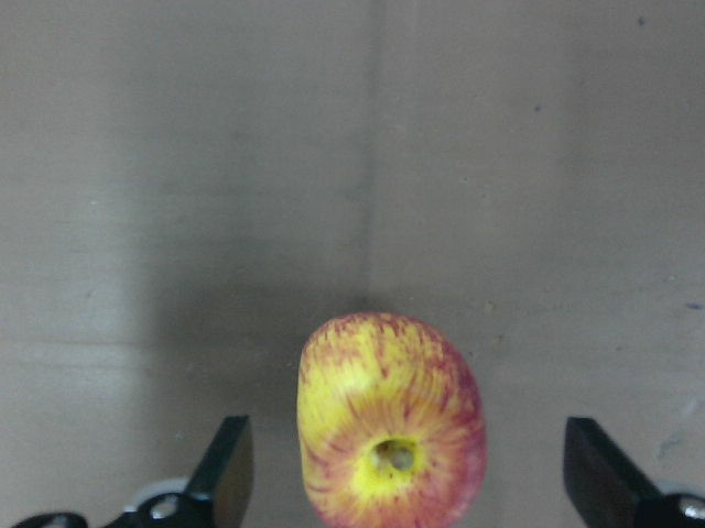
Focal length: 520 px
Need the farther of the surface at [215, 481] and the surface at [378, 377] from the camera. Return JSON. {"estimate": "surface at [378, 377]"}
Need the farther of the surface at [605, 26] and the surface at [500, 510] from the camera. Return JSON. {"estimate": "surface at [500, 510]"}
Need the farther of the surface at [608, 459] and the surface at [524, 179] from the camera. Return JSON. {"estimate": "surface at [524, 179]"}
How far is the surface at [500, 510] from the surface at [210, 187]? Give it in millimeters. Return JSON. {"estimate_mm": 180}
